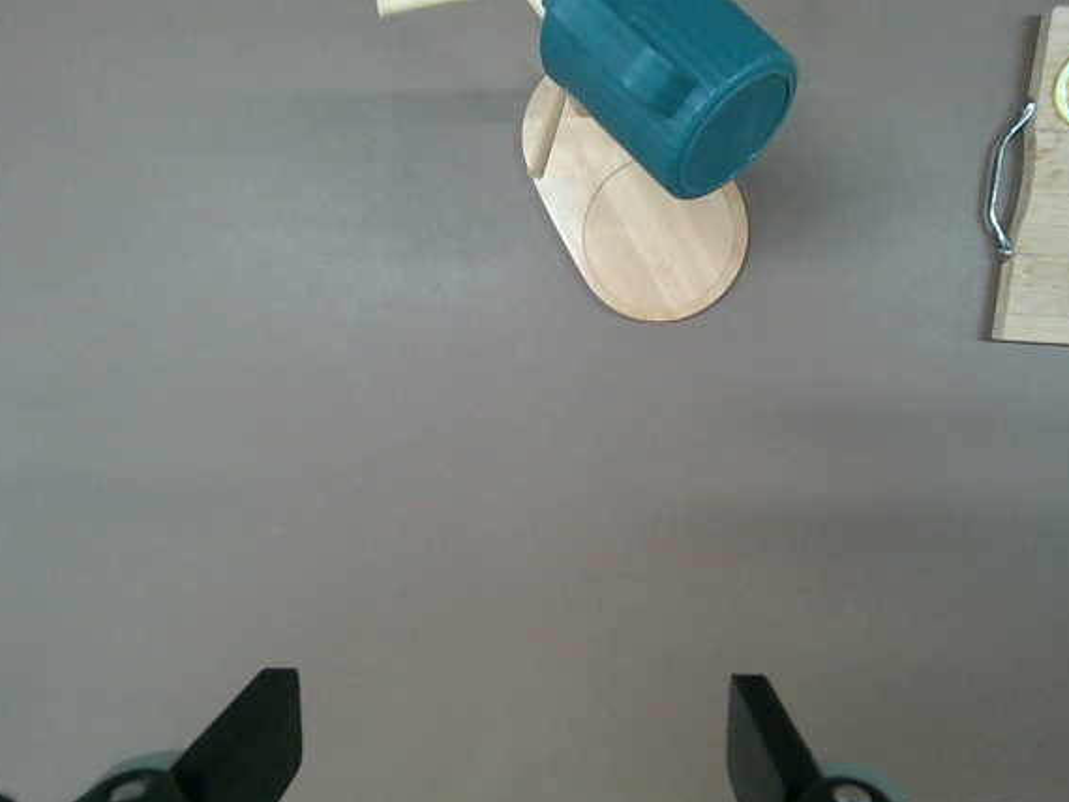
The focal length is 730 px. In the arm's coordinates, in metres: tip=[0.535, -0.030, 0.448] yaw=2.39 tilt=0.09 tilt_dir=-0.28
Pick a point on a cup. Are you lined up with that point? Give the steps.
Cup: at (679, 77)
Going straight down, the gripper lands at: (594, 445)
Error right in the picture ≈ 0.050 m
Error up in the picture ≈ 0.190 m
Picture right, in the arm's axes = (cos(yaw), sin(yaw)) = (cos(2.39), sin(2.39)) = (-0.731, 0.683)
Picture up, in the arm's axes = (-sin(yaw), cos(yaw)) = (-0.683, -0.731)
Move = error right · picture right + error up · picture up = 0.050 · (-0.731, 0.683) + 0.190 · (-0.683, -0.731) = (-0.166, -0.105) m
New position = tip + move = (0.535, -0.030) + (-0.166, -0.105) = (0.369, -0.135) m
Distance to move = √((-0.166)² + (-0.105)²) = 0.196 m
Lined up (within 0.02 m)? 0.196 ≥ 0.02, so no
